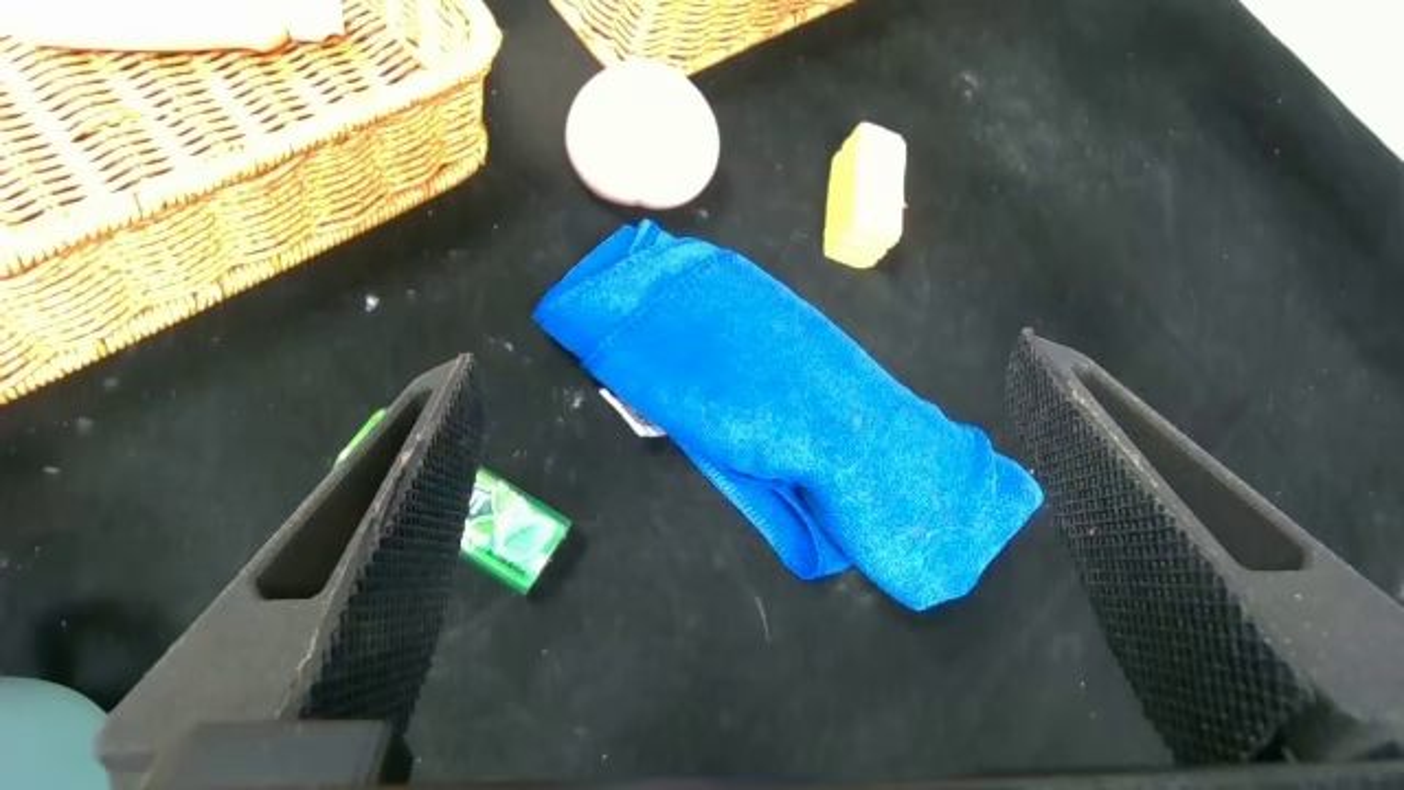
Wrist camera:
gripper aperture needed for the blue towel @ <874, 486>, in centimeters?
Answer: 8.1 cm
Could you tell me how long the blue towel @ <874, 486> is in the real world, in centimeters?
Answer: 19.7 cm
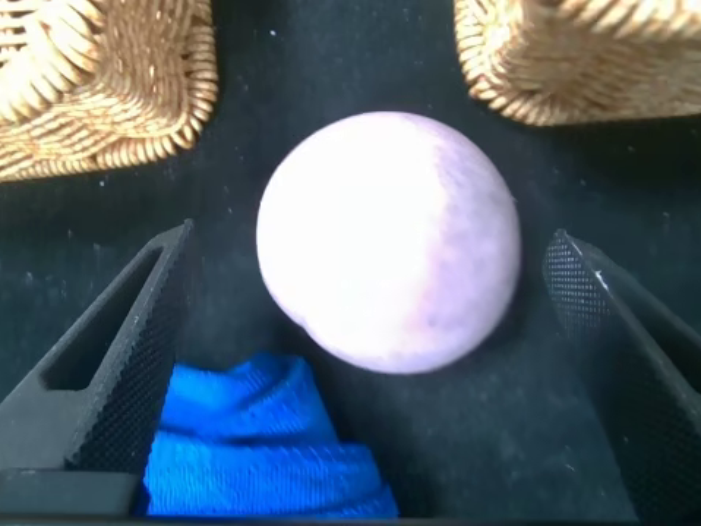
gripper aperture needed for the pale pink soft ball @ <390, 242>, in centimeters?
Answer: 6.5 cm
